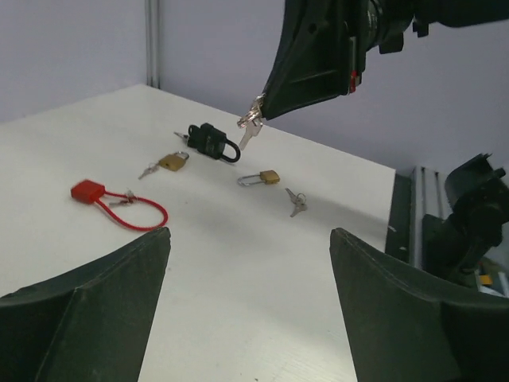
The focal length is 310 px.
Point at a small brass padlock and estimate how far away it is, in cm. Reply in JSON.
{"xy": [172, 162], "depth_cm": 53.5}
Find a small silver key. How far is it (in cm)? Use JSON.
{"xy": [154, 166], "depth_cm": 52.8}
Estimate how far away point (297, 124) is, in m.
0.78
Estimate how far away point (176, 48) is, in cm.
81.4
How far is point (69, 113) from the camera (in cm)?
63.2
